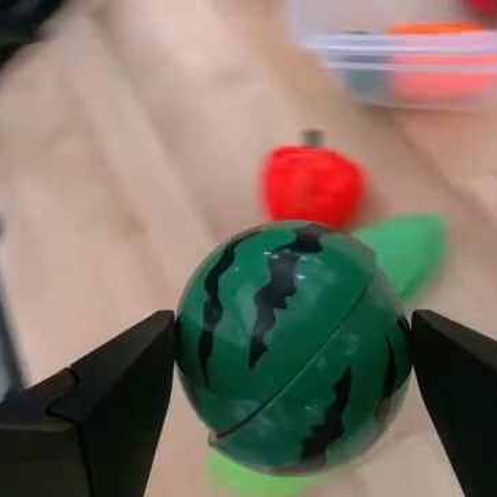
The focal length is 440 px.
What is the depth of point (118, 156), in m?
0.371
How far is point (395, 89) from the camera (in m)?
0.251
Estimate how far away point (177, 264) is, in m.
0.314
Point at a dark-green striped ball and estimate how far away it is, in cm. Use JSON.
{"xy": [290, 344], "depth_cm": 8.9}
